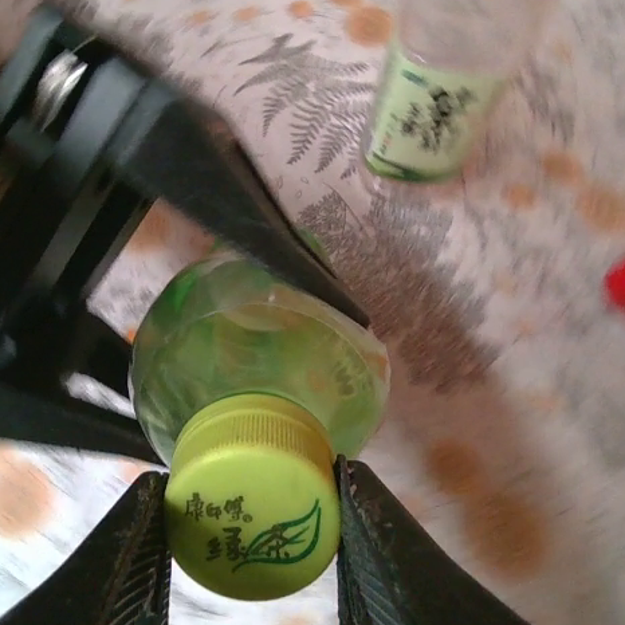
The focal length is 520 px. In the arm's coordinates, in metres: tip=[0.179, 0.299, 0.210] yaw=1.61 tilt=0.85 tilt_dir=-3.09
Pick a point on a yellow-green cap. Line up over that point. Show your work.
Yellow-green cap: at (250, 500)
Going straight down, the gripper lands at: (250, 515)
Gap right in the picture ≈ 0.000 m
Gap up in the picture ≈ -0.002 m
Picture right, in the arm's axes = (cos(yaw), sin(yaw)) = (cos(1.61), sin(1.61)) = (-0.039, 0.999)
Picture up, in the arm's axes = (-sin(yaw), cos(yaw)) = (-0.999, -0.039)
Move = gap right * picture right + gap up * picture up = 0.000 * (-0.039, 0.999) + (-0.002) * (-0.999, -0.039) = (0.002, 0.000) m
Target = tip + move = (0.179, 0.299) + (0.002, 0.000) = (0.181, 0.299) m
Length of the move = sqrt(0.002^2 + 0.000^2) = 0.002 m
Lined up to begin with (within 0.02 m)? 0.002 < 0.02, so yes
